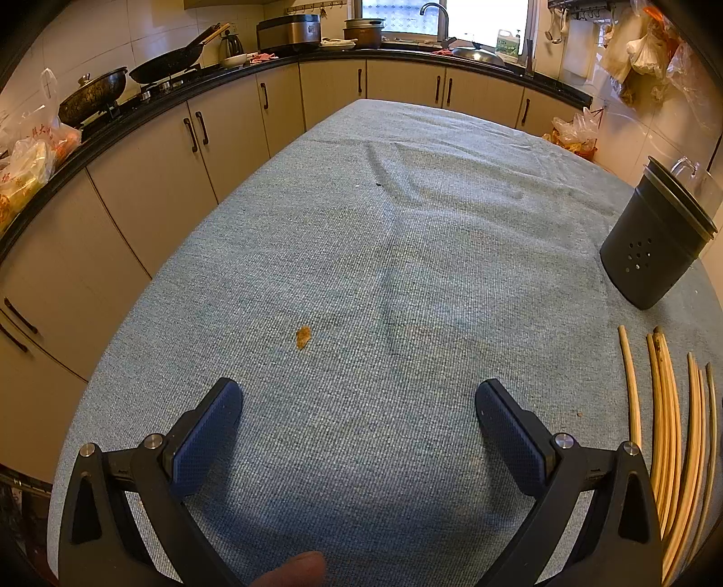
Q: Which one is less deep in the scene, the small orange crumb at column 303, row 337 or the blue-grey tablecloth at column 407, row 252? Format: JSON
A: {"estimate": "small orange crumb"}
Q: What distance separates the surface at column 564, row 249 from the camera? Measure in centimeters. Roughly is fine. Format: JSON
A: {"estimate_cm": 17}
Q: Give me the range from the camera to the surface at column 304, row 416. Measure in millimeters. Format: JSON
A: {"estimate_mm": 106}
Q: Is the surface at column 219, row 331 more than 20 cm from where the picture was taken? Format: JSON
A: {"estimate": false}
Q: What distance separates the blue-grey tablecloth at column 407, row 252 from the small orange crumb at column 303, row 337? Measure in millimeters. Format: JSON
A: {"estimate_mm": 78}
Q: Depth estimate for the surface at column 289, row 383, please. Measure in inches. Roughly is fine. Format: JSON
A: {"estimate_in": 4}
